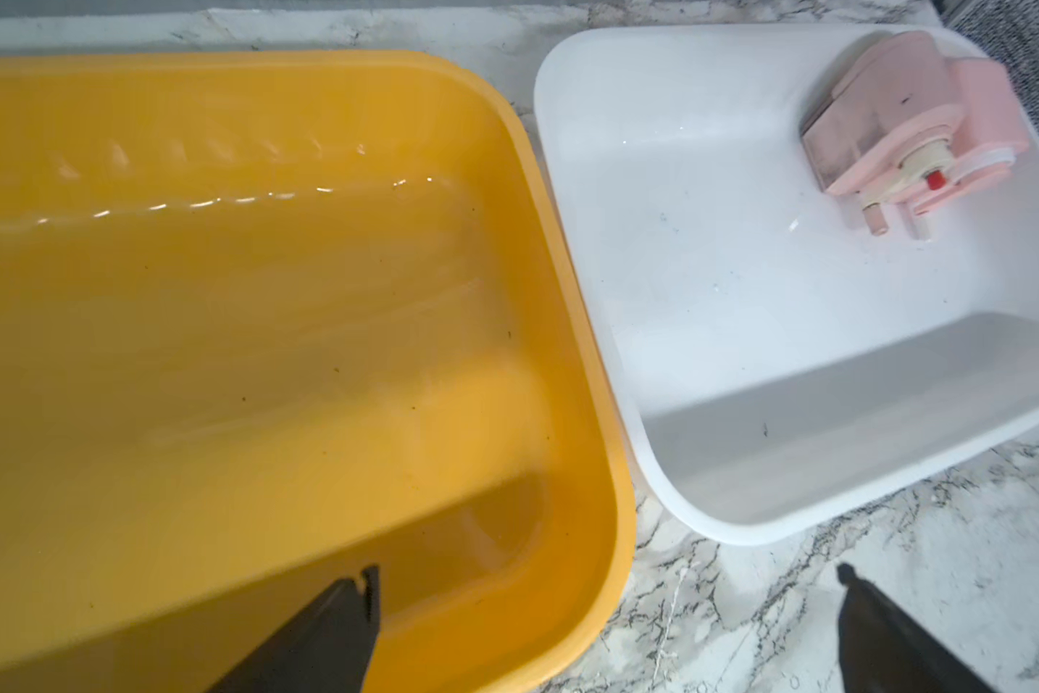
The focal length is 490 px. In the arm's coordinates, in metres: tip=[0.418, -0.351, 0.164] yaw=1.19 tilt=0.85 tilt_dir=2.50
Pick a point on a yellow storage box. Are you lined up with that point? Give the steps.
Yellow storage box: at (259, 335)
Where the gripper would land if lowered vertically: (502, 549)
Offset right in the image: about -0.118 m
Offset up in the image: about 0.088 m
Image right, in the arm's axes = (cos(yaw), sin(yaw)) = (cos(1.19), sin(1.19)) = (0.372, 0.928)
Image up, in the arm's axes = (-sin(yaw), cos(yaw)) = (-0.928, 0.372)
Move = offset right * image right + offset up * image up = -0.118 * (0.372, 0.928) + 0.088 * (-0.928, 0.372) = (-0.126, -0.077) m
Target = tip + move = (0.418, -0.351) + (-0.126, -0.077) = (0.292, -0.428) m
Distance to move = sqrt((-0.126)^2 + (-0.077)^2) = 0.148 m
Lined up (within 0.02 m)? 0.148 >= 0.02, so no
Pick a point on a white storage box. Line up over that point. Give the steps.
White storage box: at (747, 335)
Where the gripper would land if lowered vertically: (502, 549)
Offset right in the image: about 0.145 m
Offset up in the image: about 0.112 m
Image right, in the arm's axes = (cos(yaw), sin(yaw)) = (cos(1.19), sin(1.19)) = (0.372, 0.928)
Image up, in the arm's axes = (-sin(yaw), cos(yaw)) = (-0.928, 0.372)
Move = offset right * image right + offset up * image up = 0.145 * (0.372, 0.928) + 0.112 * (-0.928, 0.372) = (-0.050, 0.176) m
Target = tip + move = (0.418, -0.351) + (-0.050, 0.176) = (0.368, -0.175) m
Distance to move = sqrt((-0.050)^2 + 0.176^2) = 0.183 m
Already lined up (within 0.02 m)? 0.183 >= 0.02, so no
